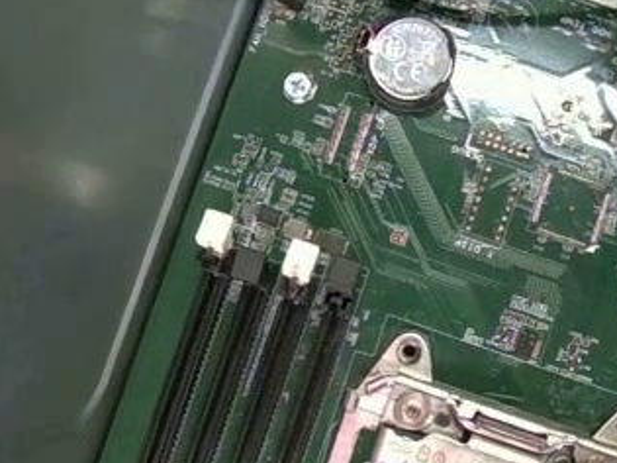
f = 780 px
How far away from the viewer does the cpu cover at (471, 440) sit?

Seen from the camera, the cpu cover at (471, 440) lies at a depth of 17.5 cm.

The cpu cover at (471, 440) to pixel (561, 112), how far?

The Euclidean distance from the cpu cover at (471, 440) to pixel (561, 112) measures 8.2 cm.

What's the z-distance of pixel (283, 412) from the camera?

From where the picture was taken, pixel (283, 412) is about 18.6 cm away.

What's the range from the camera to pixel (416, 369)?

Pixel (416, 369) is at a depth of 18.2 cm.

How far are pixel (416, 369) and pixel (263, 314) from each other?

Measured in 3D, the distance from pixel (416, 369) to pixel (263, 314) is 3.9 cm.

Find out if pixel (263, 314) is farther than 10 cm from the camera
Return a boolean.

True

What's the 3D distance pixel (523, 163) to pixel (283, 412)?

The Euclidean distance from pixel (523, 163) to pixel (283, 412) measures 8.4 cm.

